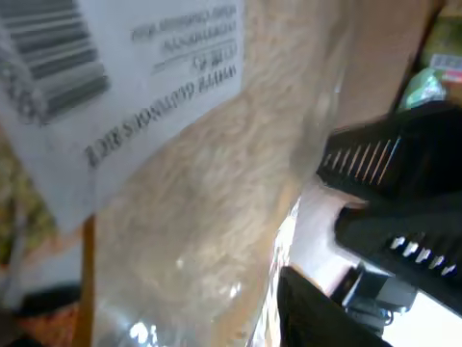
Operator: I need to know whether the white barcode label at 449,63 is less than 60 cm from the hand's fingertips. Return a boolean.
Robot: true
